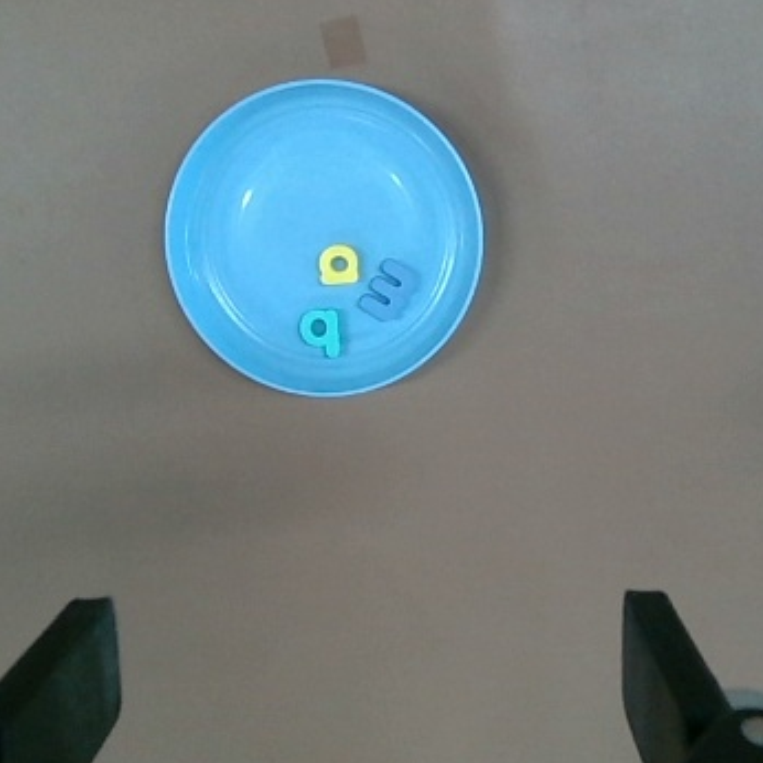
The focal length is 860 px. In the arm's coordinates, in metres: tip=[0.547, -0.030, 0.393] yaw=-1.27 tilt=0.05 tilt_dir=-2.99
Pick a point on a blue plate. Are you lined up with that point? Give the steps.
Blue plate: at (270, 179)
Where the gripper would land: (416, 300)
Gap right in the image ≈ -0.091 m
Gap up in the image ≈ 0.080 m
Image right, in the arm's axes = (cos(yaw), sin(yaw)) = (cos(-1.27), sin(-1.27)) = (0.296, -0.955)
Image up, in the arm's axes = (-sin(yaw), cos(yaw)) = (0.955, 0.296)
Move = gap right * image right + gap up * image up = -0.091 * (0.296, -0.955) + 0.080 * (0.955, 0.296) = (0.049, 0.111) m
Target = tip + move = (0.547, -0.030) + (0.049, 0.111) = (0.596, 0.081) m
Distance to move = sqrt(0.049^2 + 0.111^2) = 0.121 m
Lined up (within 0.02 m)? 0.121 >= 0.02, so no
